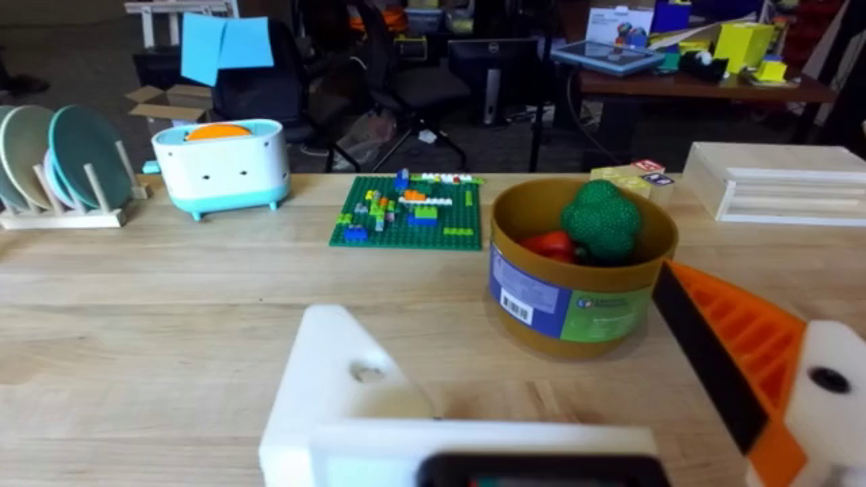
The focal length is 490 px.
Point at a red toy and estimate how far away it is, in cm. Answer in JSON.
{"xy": [550, 244], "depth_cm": 41.3}
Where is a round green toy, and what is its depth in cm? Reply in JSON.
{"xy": [604, 215], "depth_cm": 38.6}
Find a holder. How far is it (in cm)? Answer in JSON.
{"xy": [98, 214], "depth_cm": 53.9}
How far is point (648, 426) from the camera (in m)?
0.338
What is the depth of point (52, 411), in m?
0.347
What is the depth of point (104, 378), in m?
0.372
